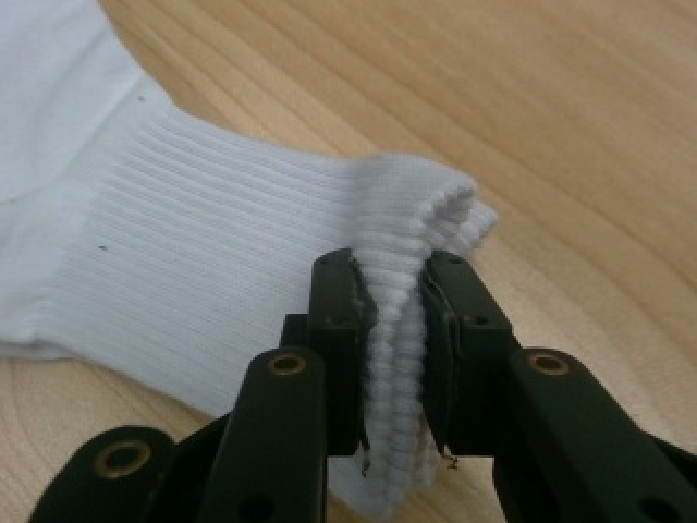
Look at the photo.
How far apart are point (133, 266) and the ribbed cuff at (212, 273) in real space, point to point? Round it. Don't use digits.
Two centimetres.
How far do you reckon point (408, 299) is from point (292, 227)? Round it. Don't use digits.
Four centimetres.
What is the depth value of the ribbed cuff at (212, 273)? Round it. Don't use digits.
Eleven centimetres.
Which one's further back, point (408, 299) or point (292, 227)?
Point (292, 227).
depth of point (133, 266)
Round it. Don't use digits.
Eleven centimetres.
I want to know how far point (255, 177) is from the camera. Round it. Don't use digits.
Twelve centimetres.
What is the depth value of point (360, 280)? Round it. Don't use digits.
Nine centimetres.
